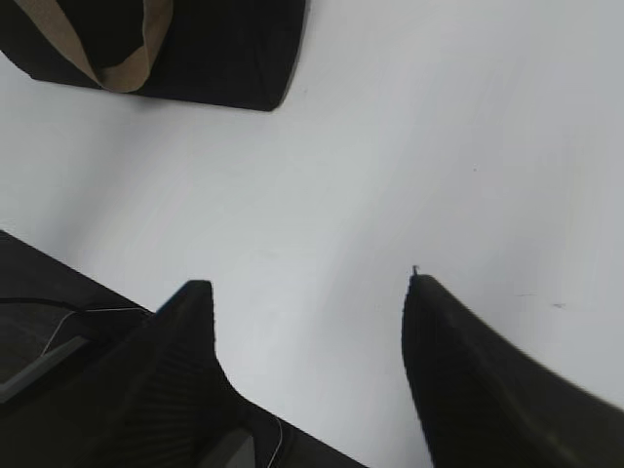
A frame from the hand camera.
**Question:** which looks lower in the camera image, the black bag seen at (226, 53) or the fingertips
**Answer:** The fingertips are lower in the camera image.

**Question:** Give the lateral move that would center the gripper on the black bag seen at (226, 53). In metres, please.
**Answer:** 0.058 metres left or so.

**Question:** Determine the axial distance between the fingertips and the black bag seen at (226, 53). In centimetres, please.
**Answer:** Still 28.7 centimetres.

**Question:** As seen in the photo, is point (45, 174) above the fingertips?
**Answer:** Yes.

